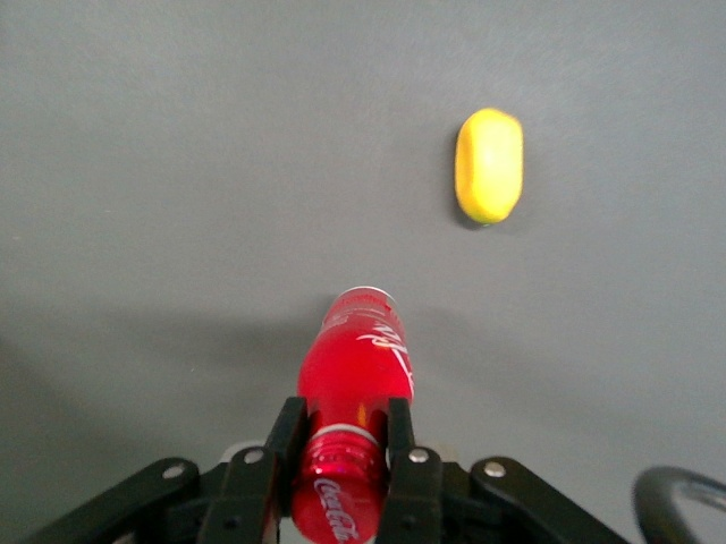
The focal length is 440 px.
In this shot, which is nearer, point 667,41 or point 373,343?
point 373,343

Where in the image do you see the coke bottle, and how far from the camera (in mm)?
[354,392], 154 mm

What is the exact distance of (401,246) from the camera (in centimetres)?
36.9

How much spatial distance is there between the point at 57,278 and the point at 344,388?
35.0 centimetres

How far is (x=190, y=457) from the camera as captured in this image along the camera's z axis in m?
0.407

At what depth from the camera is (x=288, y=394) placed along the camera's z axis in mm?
394

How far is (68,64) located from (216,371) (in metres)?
0.282

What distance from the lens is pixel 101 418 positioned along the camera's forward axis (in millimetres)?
403

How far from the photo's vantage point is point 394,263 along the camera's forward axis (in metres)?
0.372

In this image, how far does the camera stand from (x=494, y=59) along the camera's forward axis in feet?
1.124

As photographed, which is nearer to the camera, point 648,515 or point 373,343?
point 373,343

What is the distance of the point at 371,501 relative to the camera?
0.384ft

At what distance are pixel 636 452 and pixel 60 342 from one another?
53.3 cm

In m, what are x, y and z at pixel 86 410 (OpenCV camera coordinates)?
(-0.261, 0.129, 0.402)

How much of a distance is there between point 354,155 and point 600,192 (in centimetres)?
20.5

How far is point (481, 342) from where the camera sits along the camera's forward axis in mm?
382

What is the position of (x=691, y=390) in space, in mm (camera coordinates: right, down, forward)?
(287, 105, 385)

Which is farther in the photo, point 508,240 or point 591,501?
point 591,501
